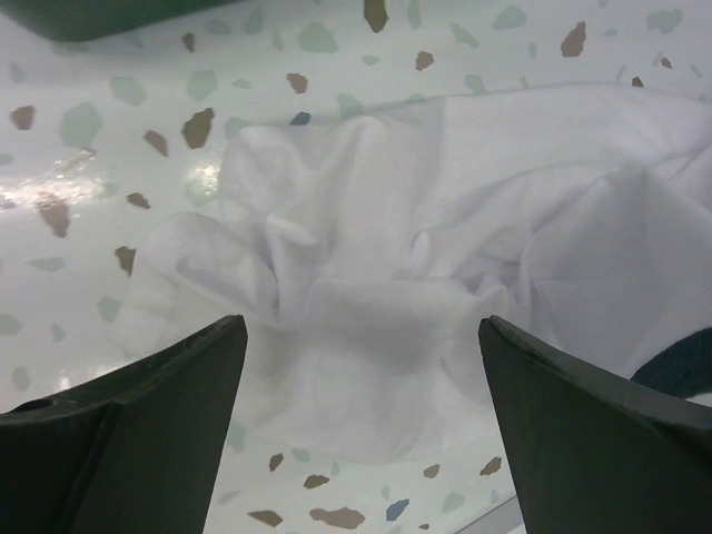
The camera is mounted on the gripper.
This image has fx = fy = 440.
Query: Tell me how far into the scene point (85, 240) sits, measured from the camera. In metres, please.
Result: Approximately 0.199 metres.
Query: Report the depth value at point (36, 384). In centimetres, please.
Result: Maybe 20.0 centimetres.
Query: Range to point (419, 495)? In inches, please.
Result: Maybe 9.9 inches.
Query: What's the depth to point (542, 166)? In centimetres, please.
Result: I'd estimate 24.6 centimetres.
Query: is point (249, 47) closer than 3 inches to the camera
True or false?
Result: false
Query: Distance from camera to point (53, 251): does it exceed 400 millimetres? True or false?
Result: false
